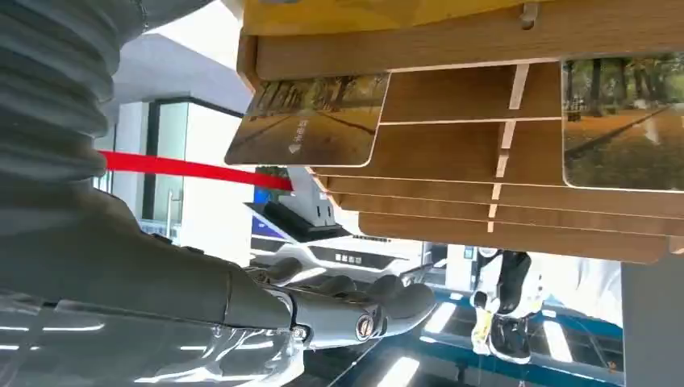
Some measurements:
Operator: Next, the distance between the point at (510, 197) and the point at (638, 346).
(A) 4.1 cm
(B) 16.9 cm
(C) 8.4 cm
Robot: (B)
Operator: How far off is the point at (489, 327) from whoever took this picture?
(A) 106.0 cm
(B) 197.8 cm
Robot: (B)
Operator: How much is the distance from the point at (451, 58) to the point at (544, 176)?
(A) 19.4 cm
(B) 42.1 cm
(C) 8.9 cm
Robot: (C)
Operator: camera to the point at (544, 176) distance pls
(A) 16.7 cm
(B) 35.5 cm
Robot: (A)
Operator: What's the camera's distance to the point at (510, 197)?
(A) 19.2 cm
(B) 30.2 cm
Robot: (A)
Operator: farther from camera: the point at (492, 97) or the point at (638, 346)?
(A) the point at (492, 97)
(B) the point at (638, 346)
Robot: (B)
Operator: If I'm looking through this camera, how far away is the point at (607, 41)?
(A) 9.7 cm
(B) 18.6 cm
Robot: (A)
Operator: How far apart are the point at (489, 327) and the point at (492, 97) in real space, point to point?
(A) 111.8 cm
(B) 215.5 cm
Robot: (B)
